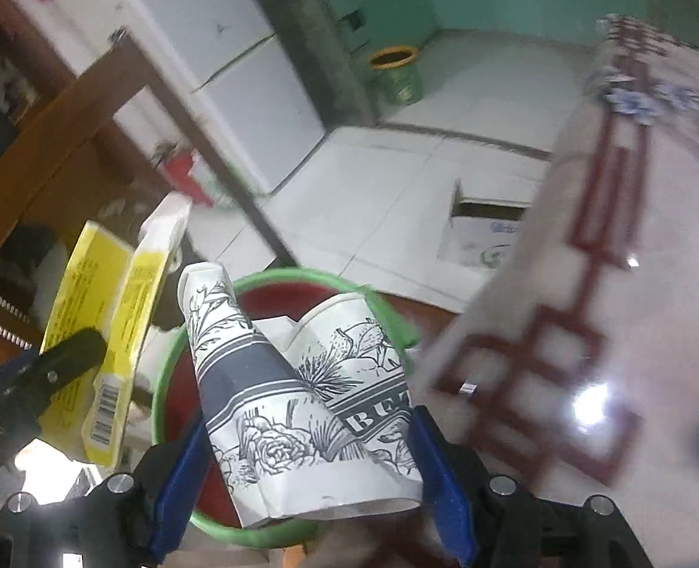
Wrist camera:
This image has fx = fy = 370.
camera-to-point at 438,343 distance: 203 mm
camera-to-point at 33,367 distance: 106 mm
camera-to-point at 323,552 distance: 133 mm
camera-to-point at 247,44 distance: 1229 mm
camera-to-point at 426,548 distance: 120 mm
